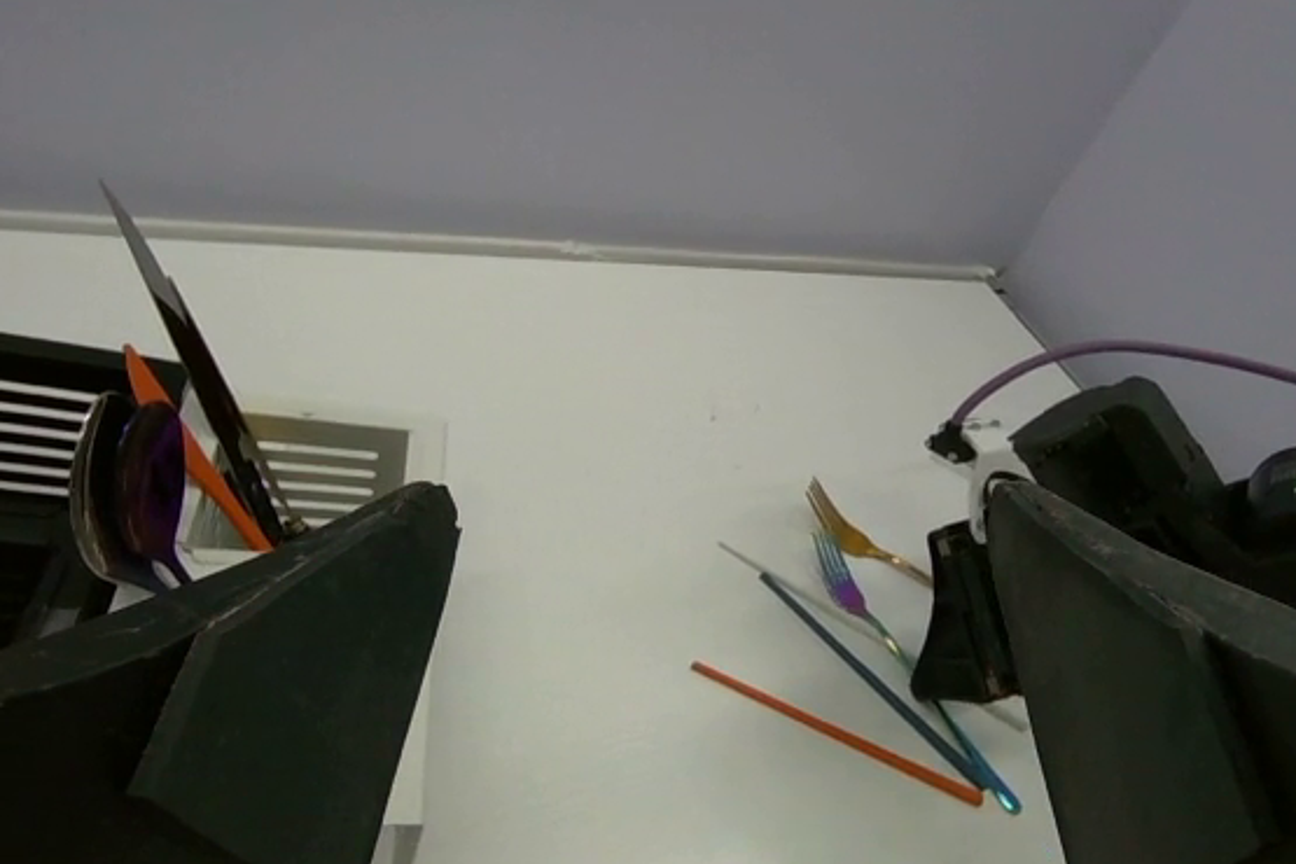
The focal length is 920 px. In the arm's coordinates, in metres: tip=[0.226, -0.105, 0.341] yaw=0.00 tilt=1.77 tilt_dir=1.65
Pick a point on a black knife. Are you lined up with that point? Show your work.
Black knife: pixel (187, 349)
Spot straight below the gripper: below the image
Offset right in the image ≈ -0.165 m
Offset up in the image ≈ 0.180 m
Image right, in the arm's axes = (cos(yaw), sin(yaw)) = (cos(0.00), sin(0.00)) = (1.000, 0.000)
Image up, in the arm's axes = (-sin(yaw), cos(yaw)) = (0.000, 1.000)
Move = offset right · image right + offset up · image up = -0.165 · (1.000, 0.000) + 0.180 · (0.000, 1.000) = (-0.165, 0.180) m
New position = tip + move = (0.226, -0.105) + (-0.165, 0.180) = (0.061, 0.075) m
Distance to move = √((-0.165)² + 0.180²) = 0.244 m
Lined up (within 0.02 m)? 0.244 ≥ 0.02, so no
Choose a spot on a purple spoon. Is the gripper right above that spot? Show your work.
Purple spoon: pixel (145, 493)
Spot straight below the gripper: below the image
Offset right in the image ≈ -0.143 m
Offset up in the image ≈ 0.105 m
Image right, in the arm's axes = (cos(yaw), sin(yaw)) = (cos(0.00), sin(0.00)) = (1.000, 0.000)
Image up, in the arm's axes = (-sin(yaw), cos(yaw)) = (0.000, 1.000)
Move = offset right · image right + offset up · image up = -0.143 · (1.000, 0.000) + 0.105 · (0.000, 1.000) = (-0.143, 0.105) m
New position = tip + move = (0.226, -0.105) + (-0.143, 0.105) = (0.083, 0.000) m
Distance to move = √((-0.143)² + 0.105²) = 0.177 m
Lined up (within 0.02 m)? 0.177 ≥ 0.02, so no
